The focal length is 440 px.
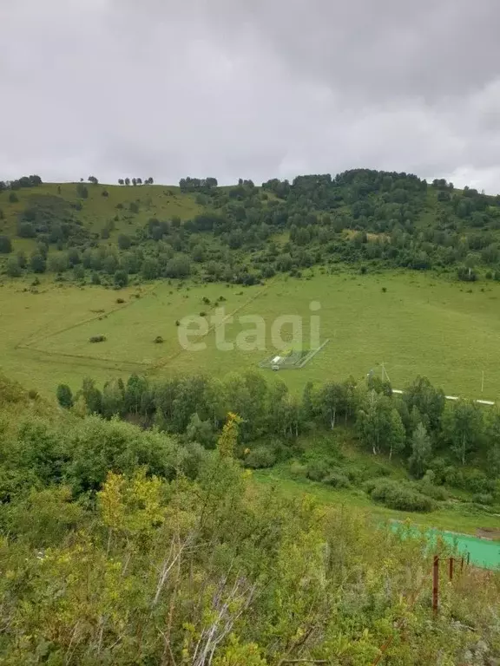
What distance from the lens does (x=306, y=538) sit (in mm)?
12375

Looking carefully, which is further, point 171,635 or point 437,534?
point 437,534

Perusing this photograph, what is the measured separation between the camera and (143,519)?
10.8 metres

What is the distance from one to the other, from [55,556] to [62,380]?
7622 cm

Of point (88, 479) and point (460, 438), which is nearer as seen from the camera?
point (88, 479)

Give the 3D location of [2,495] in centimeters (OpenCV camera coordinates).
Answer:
(-1235, 811, 2172)

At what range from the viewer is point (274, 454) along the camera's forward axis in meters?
57.6

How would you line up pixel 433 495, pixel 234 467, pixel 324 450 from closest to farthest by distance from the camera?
pixel 234 467 < pixel 433 495 < pixel 324 450

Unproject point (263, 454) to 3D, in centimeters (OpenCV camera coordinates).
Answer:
(176, 1594, 5694)

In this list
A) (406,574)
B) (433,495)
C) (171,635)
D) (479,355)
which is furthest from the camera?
(479,355)

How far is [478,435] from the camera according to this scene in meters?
53.7

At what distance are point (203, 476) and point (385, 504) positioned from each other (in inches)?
1563

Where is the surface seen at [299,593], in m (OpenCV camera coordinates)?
(0.93, 4.84, 8.09)

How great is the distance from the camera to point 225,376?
70.5 m

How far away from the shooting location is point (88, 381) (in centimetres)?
6862

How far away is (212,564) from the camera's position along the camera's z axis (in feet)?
37.3

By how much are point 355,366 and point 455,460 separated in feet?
86.6

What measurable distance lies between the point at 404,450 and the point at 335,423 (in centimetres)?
968

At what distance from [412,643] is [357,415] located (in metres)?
50.7

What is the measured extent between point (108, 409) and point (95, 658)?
63020 millimetres

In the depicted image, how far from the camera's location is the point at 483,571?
25688mm

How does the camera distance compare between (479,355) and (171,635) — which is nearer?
(171,635)

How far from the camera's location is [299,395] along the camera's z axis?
67000mm
